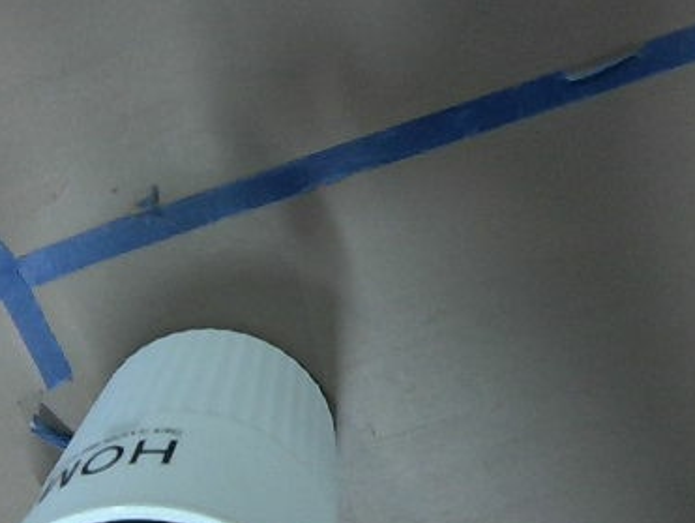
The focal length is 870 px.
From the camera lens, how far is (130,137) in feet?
0.811

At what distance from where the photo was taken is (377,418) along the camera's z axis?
276 mm

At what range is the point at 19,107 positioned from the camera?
0.802 feet

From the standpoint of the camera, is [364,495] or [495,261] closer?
[495,261]

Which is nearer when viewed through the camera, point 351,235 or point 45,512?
point 45,512

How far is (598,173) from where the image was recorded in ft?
0.819

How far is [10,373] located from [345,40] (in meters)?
0.147

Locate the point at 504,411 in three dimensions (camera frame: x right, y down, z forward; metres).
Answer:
(0.049, 0.047, 0.275)

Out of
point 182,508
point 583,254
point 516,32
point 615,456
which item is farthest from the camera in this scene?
point 615,456

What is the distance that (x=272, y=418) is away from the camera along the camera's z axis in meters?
0.224

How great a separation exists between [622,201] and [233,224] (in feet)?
0.372

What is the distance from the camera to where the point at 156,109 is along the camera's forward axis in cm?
24.4

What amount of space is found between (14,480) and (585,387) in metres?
0.187

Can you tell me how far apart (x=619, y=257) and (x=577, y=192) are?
0.079ft

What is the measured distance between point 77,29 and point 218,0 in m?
0.040

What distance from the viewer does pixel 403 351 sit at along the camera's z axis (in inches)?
10.57

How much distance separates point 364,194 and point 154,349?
77 mm

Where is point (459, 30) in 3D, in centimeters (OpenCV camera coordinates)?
(3.1, -6.3, 23.7)

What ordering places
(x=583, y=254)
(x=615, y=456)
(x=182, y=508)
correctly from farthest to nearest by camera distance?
(x=615, y=456) > (x=583, y=254) > (x=182, y=508)

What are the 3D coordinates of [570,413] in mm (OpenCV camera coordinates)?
(70, 48, 275)

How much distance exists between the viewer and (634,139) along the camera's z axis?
0.246 metres

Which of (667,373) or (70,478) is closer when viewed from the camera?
(70,478)

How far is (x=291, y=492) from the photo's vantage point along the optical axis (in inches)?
7.93
